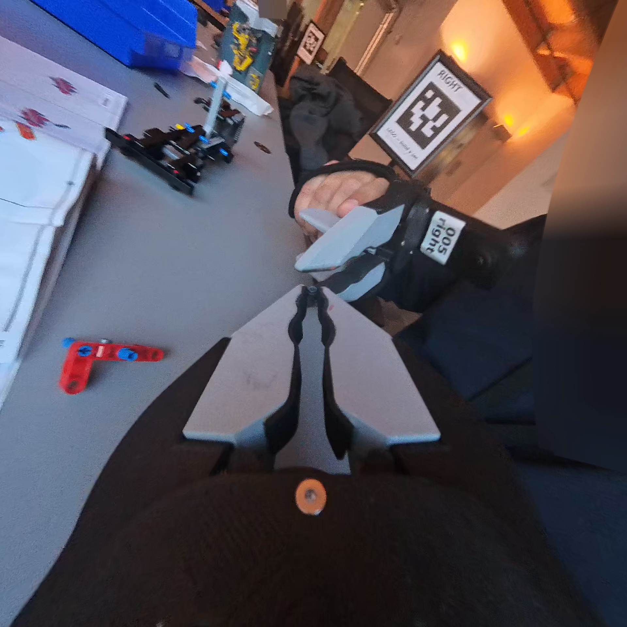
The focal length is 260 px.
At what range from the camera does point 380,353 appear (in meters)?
0.088

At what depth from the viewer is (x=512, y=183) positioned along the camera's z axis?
2.488 meters

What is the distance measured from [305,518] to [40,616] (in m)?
0.042

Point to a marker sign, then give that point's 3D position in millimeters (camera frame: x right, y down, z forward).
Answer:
[431, 112], at (400, -685, 895)

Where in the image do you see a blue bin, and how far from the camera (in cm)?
(136, 30), 35.7 cm

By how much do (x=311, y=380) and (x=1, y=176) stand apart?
227mm

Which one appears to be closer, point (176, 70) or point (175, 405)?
point (175, 405)

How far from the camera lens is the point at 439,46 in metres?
4.165

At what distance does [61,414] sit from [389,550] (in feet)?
0.473

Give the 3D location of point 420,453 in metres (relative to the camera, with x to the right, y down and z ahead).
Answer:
(0.025, 0.033, 0.061)

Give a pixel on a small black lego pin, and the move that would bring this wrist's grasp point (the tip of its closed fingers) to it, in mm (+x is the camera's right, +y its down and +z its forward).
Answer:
[311, 289], offset (-1, 3, -16)

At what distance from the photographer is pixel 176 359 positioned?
161 mm

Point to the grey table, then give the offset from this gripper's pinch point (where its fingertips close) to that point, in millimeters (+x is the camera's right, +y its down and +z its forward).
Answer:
[186, 254], offset (-106, -34, 68)

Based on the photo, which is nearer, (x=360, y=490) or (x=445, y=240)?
(x=360, y=490)

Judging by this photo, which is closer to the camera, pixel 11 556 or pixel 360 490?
pixel 360 490

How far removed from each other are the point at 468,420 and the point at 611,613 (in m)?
0.198

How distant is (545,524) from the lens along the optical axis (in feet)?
0.552

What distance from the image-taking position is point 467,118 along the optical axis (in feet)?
2.811

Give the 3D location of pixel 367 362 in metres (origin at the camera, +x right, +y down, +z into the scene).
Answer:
(0.017, 0.016, 0.085)

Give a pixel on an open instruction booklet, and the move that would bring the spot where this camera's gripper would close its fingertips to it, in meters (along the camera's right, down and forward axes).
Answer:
[34,169], offset (-0.168, -0.072, 0.007)

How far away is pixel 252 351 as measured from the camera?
8.9 cm

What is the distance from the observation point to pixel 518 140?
4.097 metres
